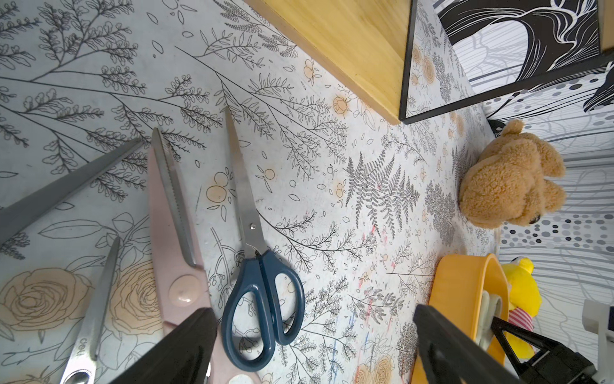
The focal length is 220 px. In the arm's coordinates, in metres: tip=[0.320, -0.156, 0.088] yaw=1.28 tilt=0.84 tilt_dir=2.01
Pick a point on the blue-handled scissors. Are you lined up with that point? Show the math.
Blue-handled scissors: pixel (261, 266)
Going straight down, the gripper lands at: (248, 277)
Error right in the image ≈ 0.011 m
Error up in the image ≈ 0.004 m
Image right, in the arm's axes = (cos(yaw), sin(yaw)) = (cos(1.28), sin(1.28)) = (0.287, 0.958)
Image up, in the arm's axes = (-sin(yaw), cos(yaw)) = (-0.958, 0.287)
Move = error right × image right + error up × image up = 0.011 × (0.287, 0.958) + 0.004 × (-0.958, 0.287) = (-0.001, 0.012) m
New position = tip + move = (0.320, -0.156) + (-0.001, 0.012) = (0.319, -0.144) m
Length of the move = √((-0.001)² + 0.012²) = 0.012 m
Lined up (within 0.02 m)? 0.012 < 0.02, so yes
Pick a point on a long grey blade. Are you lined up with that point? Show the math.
Long grey blade: pixel (169, 176)
Going straight down, the gripper lands at: (248, 277)
Error right in the image ≈ -0.046 m
Error up in the image ≈ 0.062 m
Image right, in the arm's axes = (cos(yaw), sin(yaw)) = (cos(1.28), sin(1.28)) = (0.287, 0.958)
Image up, in the arm's axes = (-sin(yaw), cos(yaw)) = (-0.958, 0.287)
Move = error right × image right + error up × image up = -0.046 × (0.287, 0.958) + 0.062 × (-0.958, 0.287) = (-0.073, -0.026) m
New position = tip + move = (0.320, -0.156) + (-0.073, -0.026) = (0.247, -0.182) m
Length of the move = √((-0.073)² + (-0.026)²) = 0.077 m
Lined up (within 0.02 m)? 0.077 ≥ 0.02, so no
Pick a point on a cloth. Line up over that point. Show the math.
Cloth: pixel (109, 69)
Going straight down, the gripper lands at: (248, 277)
Error right in the image ≈ -0.073 m
Error up in the image ≈ 0.113 m
Image right, in the arm's axes = (cos(yaw), sin(yaw)) = (cos(1.28), sin(1.28)) = (0.287, 0.958)
Image up, in the arm's axes = (-sin(yaw), cos(yaw)) = (-0.958, 0.287)
Move = error right × image right + error up × image up = -0.073 × (0.287, 0.958) + 0.113 × (-0.958, 0.287) = (-0.129, -0.038) m
New position = tip + move = (0.320, -0.156) + (-0.129, -0.038) = (0.191, -0.194) m
Length of the move = √((-0.129)² + (-0.038)²) = 0.134 m
Lined up before moving (within 0.02 m)? 0.134 ≥ 0.02, so no
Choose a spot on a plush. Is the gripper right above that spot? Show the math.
Plush: pixel (506, 191)
Going straight down, the gripper lands at: (248, 277)
Error right in the image ≈ 0.399 m
Error up in the image ≈ 0.065 m
Image right, in the arm's axes = (cos(yaw), sin(yaw)) = (cos(1.28), sin(1.28)) = (0.287, 0.958)
Image up, in the arm's axes = (-sin(yaw), cos(yaw)) = (-0.958, 0.287)
Move = error right × image right + error up × image up = 0.399 × (0.287, 0.958) + 0.065 × (-0.958, 0.287) = (0.052, 0.401) m
New position = tip + move = (0.320, -0.156) + (0.052, 0.401) = (0.372, 0.245) m
Length of the move = √(0.052² + 0.401²) = 0.404 m
Lined up (within 0.02 m)? 0.404 ≥ 0.02, so no
